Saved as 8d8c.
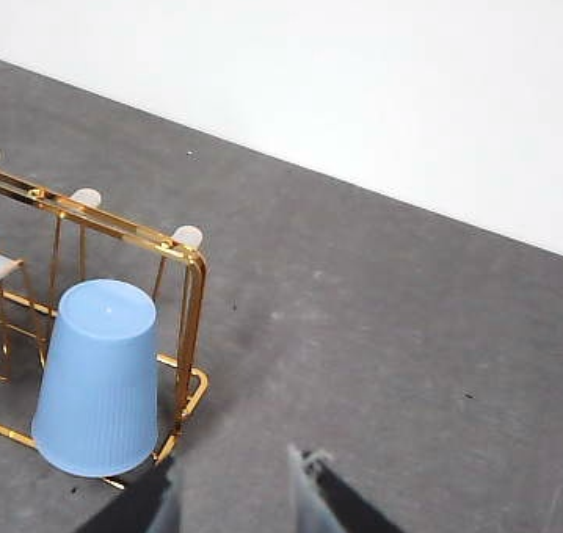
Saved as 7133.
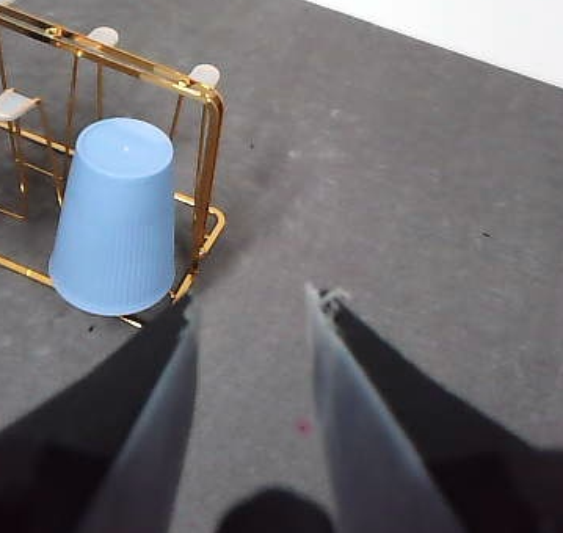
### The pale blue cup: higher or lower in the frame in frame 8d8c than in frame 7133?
lower

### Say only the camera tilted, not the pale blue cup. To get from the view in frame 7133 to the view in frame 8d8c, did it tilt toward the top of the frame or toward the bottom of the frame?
toward the top of the frame

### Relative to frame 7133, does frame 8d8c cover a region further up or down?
up

